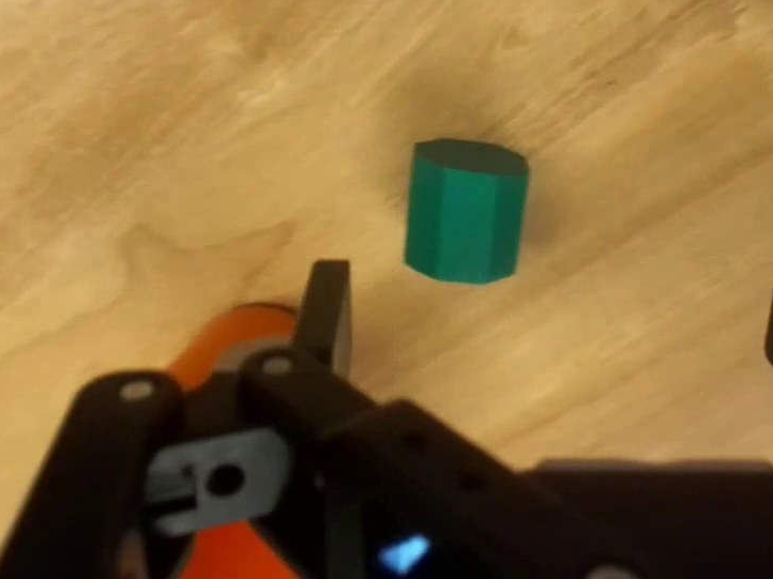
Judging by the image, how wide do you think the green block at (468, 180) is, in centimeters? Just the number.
3.6
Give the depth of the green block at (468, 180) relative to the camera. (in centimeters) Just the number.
23.9
